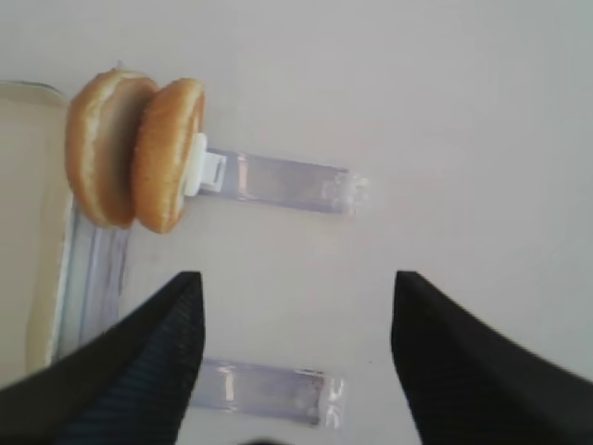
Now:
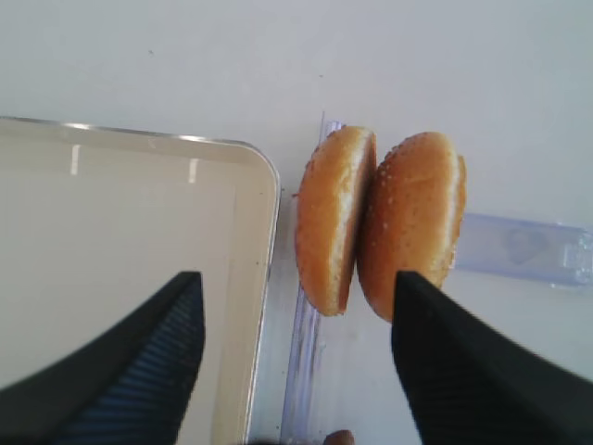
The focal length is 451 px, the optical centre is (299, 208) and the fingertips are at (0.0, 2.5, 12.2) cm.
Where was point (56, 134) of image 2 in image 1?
out of view
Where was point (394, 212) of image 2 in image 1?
[142, 138]
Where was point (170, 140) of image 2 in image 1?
out of view
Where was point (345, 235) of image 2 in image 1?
[94, 153]
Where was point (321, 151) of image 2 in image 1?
[83, 86]
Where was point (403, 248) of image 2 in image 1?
[145, 166]
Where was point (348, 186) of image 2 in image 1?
[95, 113]
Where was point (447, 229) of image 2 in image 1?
[177, 150]
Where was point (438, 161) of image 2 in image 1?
[176, 98]
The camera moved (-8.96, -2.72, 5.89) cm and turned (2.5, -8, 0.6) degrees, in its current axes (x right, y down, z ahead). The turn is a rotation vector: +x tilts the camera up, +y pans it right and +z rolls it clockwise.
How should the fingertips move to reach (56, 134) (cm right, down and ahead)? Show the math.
In image 1: out of view, so can't triangulate
Depth by eye ≈ 30.0 cm
Right of the camera ≈ -15.9 cm
Down from the camera ≈ -4.8 cm
From the fingertips = (right, down, depth) - fingertips = (-15.9, -4.8, 30.0) - (0.0, 2.5, 12.2) = (-15.9, -7.3, 17.8) cm
Would closing now pinch that exact spot? no
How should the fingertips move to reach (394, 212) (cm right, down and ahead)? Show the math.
In image 1: (142, 138)
Lens distortion: small
Corrected for the turn = (142, 138) rotated by (-2.5, 8, -0.6) degrees = (210, 162)
Parallax in x = 210 - 394 = -184 px
Pixels from centre = 210 - 299 = -89 px
Depth = (focal length * move right - pixels from centre * move ahead) / parallax = (451 * (-8.96) - (-89) * 5.89) / (-184) = (-4040.96 - (-524.21)) / (-184) = -3516.75 / (-184) = 19.1 cm
Right of the camera = (x - centre x) * depth / focal length = (394 - 299) * 19.1 / 451 = 4.0 cm
Down from the camera = (y - centre y) * depth / focal length = (212 - 208) * 19.1 / 451 = 0.2 cm
From the fingertips = (right, down, depth) - fingertips = (4.0, 0.2, 19.1) - (0.0, 2.5, 12.2) = (4.0, -2.3, 6.9) cm
Would closing now pinch that exact spot? no
